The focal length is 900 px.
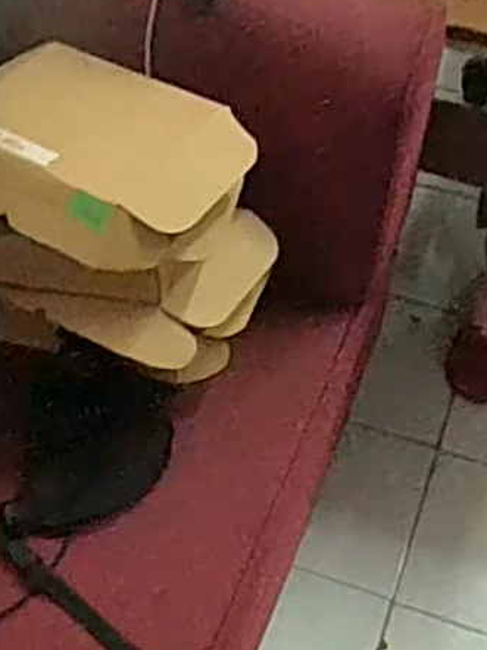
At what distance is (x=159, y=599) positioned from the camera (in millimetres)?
1109

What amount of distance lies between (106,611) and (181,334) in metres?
0.36

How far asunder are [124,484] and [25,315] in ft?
0.80

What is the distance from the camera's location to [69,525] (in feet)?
3.59

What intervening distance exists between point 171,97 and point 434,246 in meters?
0.83

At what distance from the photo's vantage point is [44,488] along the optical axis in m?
1.09

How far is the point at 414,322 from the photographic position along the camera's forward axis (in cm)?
168.7

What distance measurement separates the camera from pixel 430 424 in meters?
1.66

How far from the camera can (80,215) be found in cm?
94.1

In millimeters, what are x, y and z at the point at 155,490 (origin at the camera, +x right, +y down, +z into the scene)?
(-113, 212, 1139)

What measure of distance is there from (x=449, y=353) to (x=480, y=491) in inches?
9.99

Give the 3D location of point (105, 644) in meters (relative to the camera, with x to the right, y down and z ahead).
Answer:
(-0.162, 0.374, 1.023)

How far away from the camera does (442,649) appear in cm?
149.2

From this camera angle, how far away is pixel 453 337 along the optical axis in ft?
5.38

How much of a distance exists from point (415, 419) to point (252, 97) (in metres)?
0.79

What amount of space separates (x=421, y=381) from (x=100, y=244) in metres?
0.90

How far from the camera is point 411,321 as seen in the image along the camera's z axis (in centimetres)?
168.5

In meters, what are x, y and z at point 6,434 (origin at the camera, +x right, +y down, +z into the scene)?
(-0.290, 0.135, 1.088)
